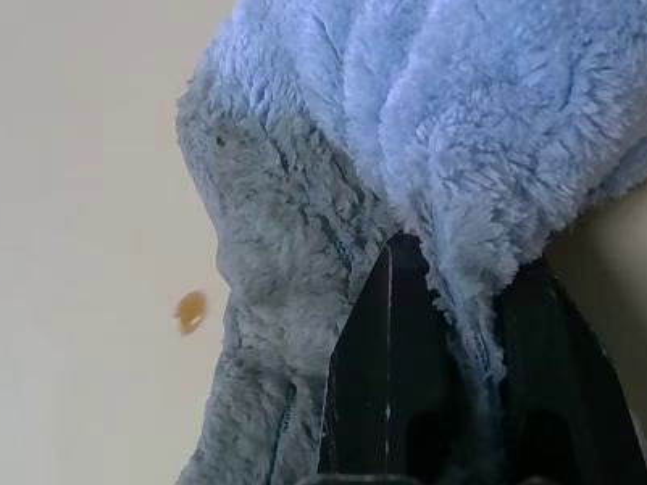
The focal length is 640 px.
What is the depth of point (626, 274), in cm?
12.0
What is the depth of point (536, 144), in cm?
9.6
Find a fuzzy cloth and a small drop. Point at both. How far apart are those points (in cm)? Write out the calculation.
Fuzzy cloth: pixel (475, 70), depth ~ 9.8 cm
Small drop: pixel (192, 306), depth ~ 17.7 cm
Gap across the image ~ 8.6 cm
Depth gap = 17.7 - 9.8 = 7.9 cm
Straight-line distance = sqrt(gap across the image**2 + depth gap**2) = sqrt(8.6**2 + 7.9**2) = 11.7 cm
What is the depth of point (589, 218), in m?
0.13
